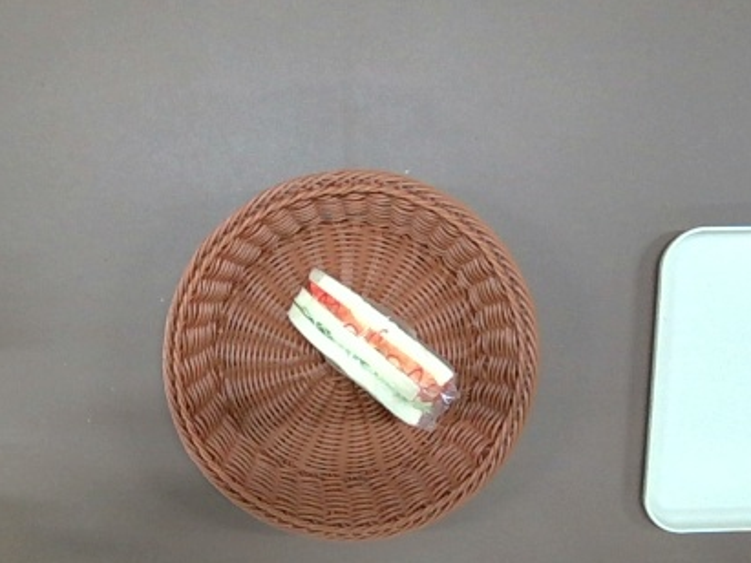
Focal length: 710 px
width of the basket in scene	11 inches
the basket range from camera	24 inches
